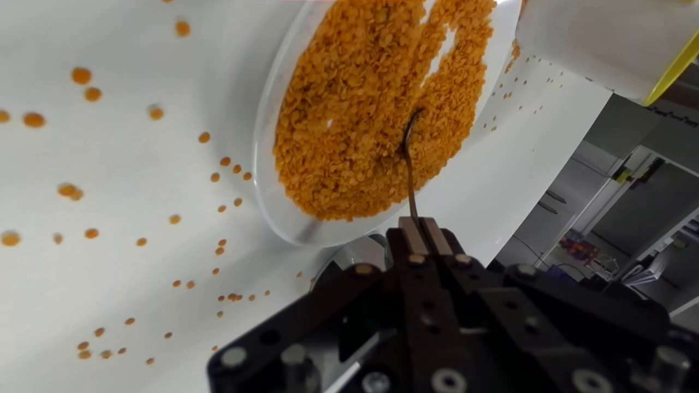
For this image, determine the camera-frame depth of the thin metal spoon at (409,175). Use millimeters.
216
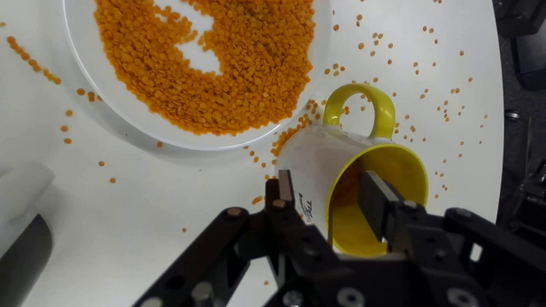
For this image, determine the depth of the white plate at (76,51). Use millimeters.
186
